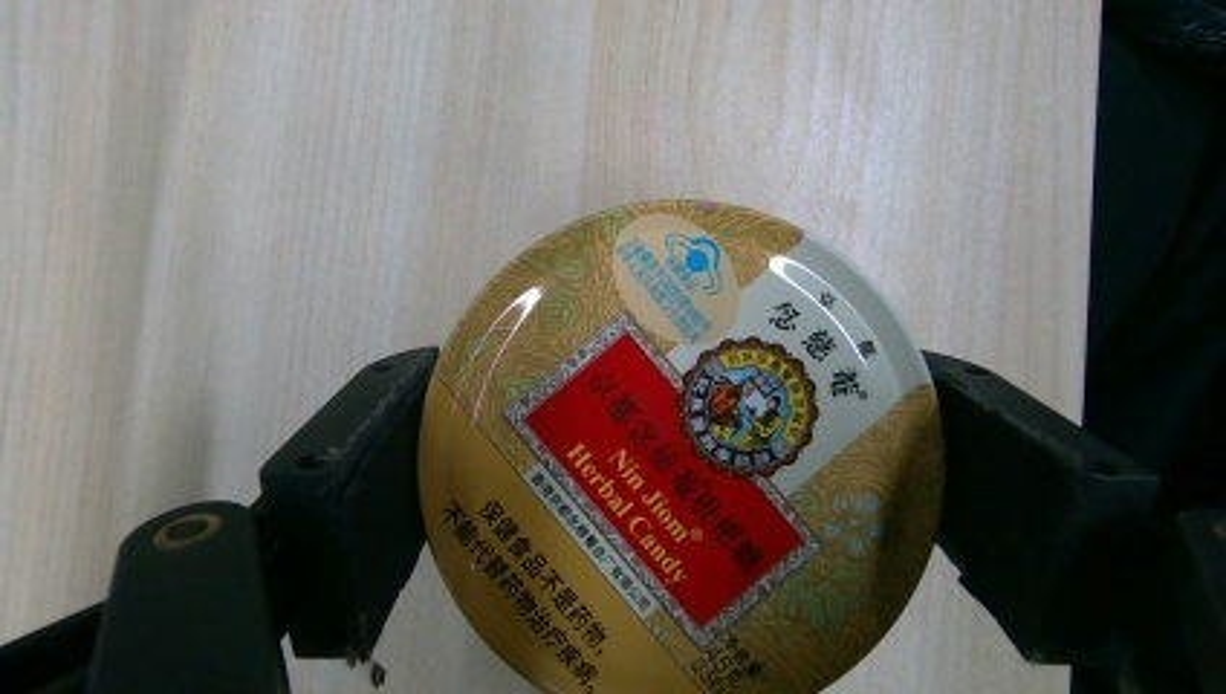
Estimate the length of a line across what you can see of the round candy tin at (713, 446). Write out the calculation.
Real size ≈ 6.4 cm
Edge pixels: (420, 446), (941, 446)
Size in pixels = 941 − 420 = 521 px
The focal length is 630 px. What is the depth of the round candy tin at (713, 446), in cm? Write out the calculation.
Distance = focal length × real size ÷ size in pixels = 630 × 6.4 ÷ 521 = 7.7 cm
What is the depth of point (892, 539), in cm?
7.5
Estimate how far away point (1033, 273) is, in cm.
12.9
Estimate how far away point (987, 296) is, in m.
0.128
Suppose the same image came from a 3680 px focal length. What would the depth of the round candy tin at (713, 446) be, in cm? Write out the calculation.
Distance = focal length × real size ÷ size in pixels = 3680 × 6.4 ÷ 521 = 45.2 cm
